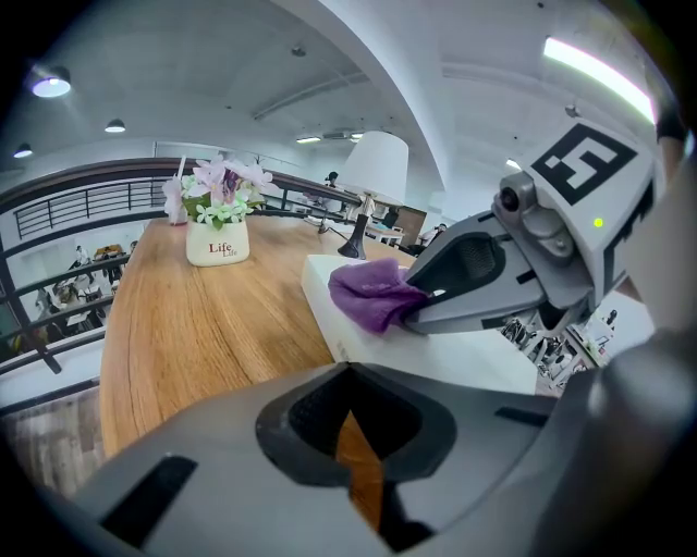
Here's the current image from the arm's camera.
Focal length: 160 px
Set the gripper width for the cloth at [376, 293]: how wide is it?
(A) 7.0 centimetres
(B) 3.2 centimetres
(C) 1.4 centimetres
(A)
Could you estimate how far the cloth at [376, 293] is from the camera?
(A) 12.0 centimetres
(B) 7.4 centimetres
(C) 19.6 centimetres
(A)
